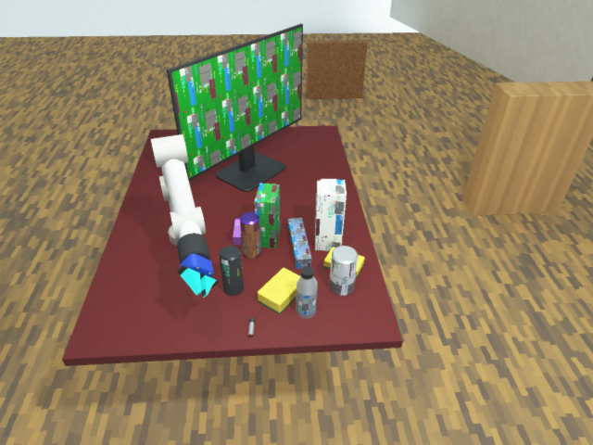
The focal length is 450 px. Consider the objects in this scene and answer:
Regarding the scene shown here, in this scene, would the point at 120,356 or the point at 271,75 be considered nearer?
the point at 120,356

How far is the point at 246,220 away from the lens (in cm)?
121.0

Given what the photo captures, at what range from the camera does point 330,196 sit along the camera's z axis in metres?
1.196

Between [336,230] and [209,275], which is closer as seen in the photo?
[209,275]

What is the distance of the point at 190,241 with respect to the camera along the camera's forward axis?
100.7 cm

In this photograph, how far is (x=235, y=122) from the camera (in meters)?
1.469

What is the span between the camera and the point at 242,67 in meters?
1.391

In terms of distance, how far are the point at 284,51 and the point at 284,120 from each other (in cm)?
24.8

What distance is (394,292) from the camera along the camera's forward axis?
6.885ft

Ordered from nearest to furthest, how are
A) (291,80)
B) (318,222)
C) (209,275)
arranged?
(209,275), (318,222), (291,80)

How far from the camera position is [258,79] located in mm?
1472

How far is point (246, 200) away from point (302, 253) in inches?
13.76

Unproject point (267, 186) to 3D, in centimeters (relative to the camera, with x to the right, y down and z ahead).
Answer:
(-8.2, -10.1, 127.8)

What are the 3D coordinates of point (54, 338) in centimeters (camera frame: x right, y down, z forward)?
(-100.7, 48.3, 187.9)

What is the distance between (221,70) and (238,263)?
594 millimetres

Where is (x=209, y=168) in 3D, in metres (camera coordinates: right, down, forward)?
(-0.280, -0.175, 1.460)

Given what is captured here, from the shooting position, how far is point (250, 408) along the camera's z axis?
164.9cm

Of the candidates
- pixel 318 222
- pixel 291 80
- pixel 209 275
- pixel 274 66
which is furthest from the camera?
pixel 291 80

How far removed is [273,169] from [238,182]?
14.7cm

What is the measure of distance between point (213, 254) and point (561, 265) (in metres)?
1.825

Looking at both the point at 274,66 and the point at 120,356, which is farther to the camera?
the point at 274,66

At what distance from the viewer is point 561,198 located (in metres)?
2.524

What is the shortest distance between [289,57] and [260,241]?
66.7 cm
